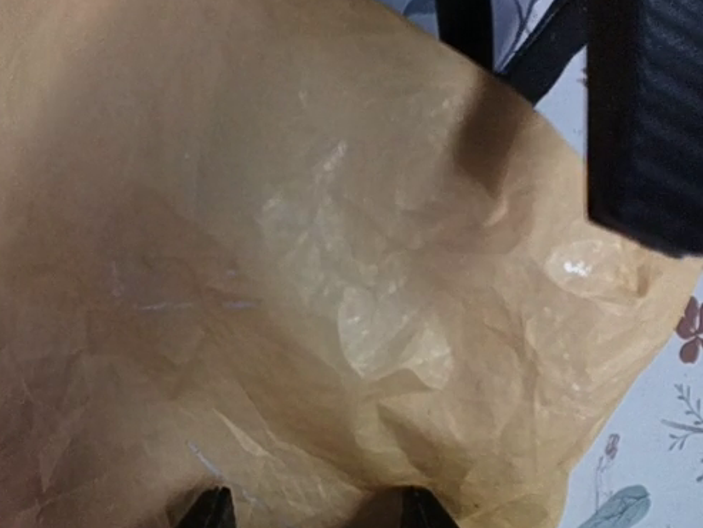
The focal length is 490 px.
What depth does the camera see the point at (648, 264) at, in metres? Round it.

Approx. 0.07 metres

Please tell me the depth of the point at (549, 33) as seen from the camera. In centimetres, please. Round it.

Approx. 9 centimetres

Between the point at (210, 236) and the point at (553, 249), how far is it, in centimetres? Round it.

Approx. 6 centimetres

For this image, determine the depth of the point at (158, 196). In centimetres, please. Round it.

Approx. 8 centimetres

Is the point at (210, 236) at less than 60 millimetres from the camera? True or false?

False

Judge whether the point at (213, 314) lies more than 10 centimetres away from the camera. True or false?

False

